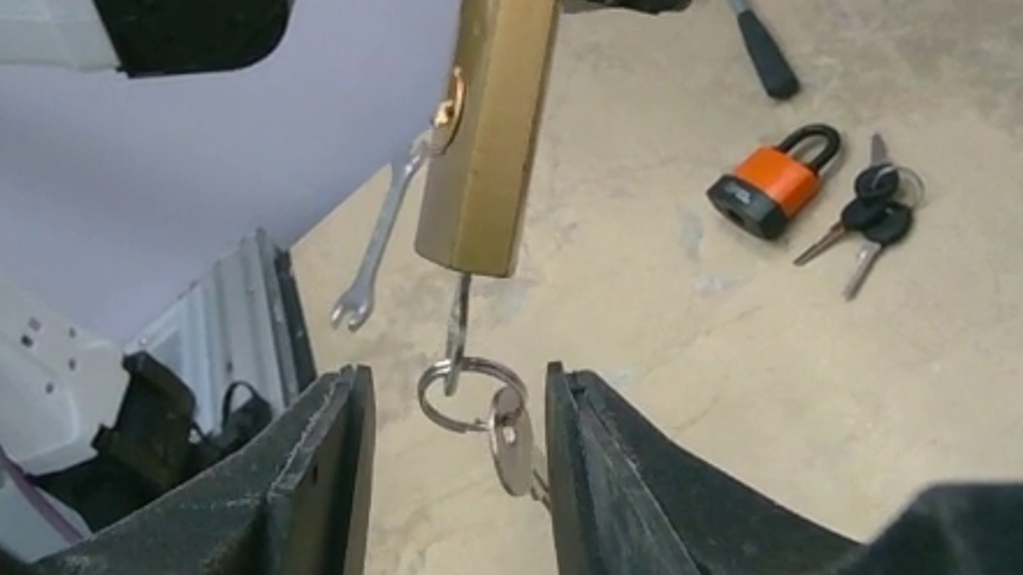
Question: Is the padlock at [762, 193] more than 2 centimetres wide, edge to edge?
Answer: yes

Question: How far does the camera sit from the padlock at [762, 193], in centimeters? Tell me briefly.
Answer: Around 52.3 centimetres.

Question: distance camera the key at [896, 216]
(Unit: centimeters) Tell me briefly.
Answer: It's roughly 48.3 centimetres from the lens.

